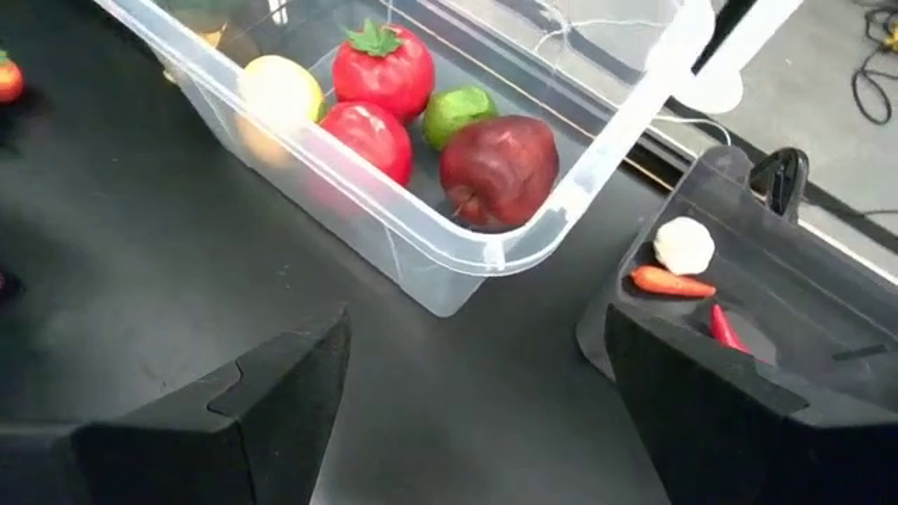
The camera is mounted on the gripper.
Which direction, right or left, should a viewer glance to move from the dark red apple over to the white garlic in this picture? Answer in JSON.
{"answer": "right"}

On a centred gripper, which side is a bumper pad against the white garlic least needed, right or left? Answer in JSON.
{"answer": "left"}

